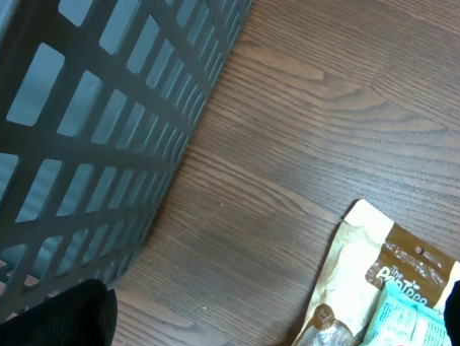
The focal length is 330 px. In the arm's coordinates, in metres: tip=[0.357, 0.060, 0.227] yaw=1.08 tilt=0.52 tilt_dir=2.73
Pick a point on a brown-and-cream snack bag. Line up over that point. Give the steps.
Brown-and-cream snack bag: pixel (379, 254)
Going straight down, the gripper lands at: (278, 232)
Offset right in the picture ≈ 0.095 m
Offset up in the picture ≈ -0.018 m
Picture right, in the arm's axes = (cos(yaw), sin(yaw)) = (cos(1.08), sin(1.08)) = (0.471, 0.882)
Picture up, in the arm's axes = (-sin(yaw), cos(yaw)) = (-0.882, 0.471)
Move = offset right × picture right + offset up × picture up = 0.095 × (0.471, 0.882) + (-0.018) × (-0.882, 0.471) = (0.061, 0.075) m
New position = tip + move = (0.357, 0.060) + (0.061, 0.075) = (0.418, 0.135) m
Length of the move = √(0.061² + 0.075²) = 0.097 m
Already lined up (within 0.02 m)? 0.097 ≥ 0.02, so no
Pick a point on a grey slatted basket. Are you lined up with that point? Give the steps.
Grey slatted basket: pixel (108, 70)
Going straight down, the gripper lands at: (278, 232)
Offset right in the picture ≈ -0.071 m
Offset up in the picture ≈ 0.084 m
Picture right, in the arm's axes = (cos(yaw), sin(yaw)) = (cos(1.08), sin(1.08)) = (0.471, 0.882)
Picture up, in the arm's axes = (-sin(yaw), cos(yaw)) = (-0.882, 0.471)
Move = offset right × picture right + offset up × picture up = -0.071 × (0.471, 0.882) + 0.084 × (-0.882, 0.471) = (-0.108, -0.023) m
New position = tip + move = (0.357, 0.060) + (-0.108, -0.023) = (0.249, 0.037) m
Length of the move = √((-0.108)² + (-0.023)²) = 0.110 m
Lined up (within 0.02 m)? 0.110 ≥ 0.02, so no
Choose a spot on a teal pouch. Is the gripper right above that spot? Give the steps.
Teal pouch: pixel (405, 338)
Going straight down, the gripper lands at: (278, 232)
Offset right in the picture ≈ 0.109 m
Offset up in the picture ≈ -0.086 m
Picture right, in the arm's axes = (cos(yaw), sin(yaw)) = (cos(1.08), sin(1.08)) = (0.471, 0.882)
Picture up, in the arm's axes = (-sin(yaw), cos(yaw)) = (-0.882, 0.471)
Move = offset right × picture right + offset up × picture up = 0.109 × (0.471, 0.882) + (-0.086) × (-0.882, 0.471) = (0.127, 0.056) m
New position = tip + move = (0.357, 0.060) + (0.127, 0.056) = (0.484, 0.116) m
Length of the move = √(0.127² + 0.056²) = 0.139 m
Lined up (within 0.02 m)? 0.139 ≥ 0.02, so no
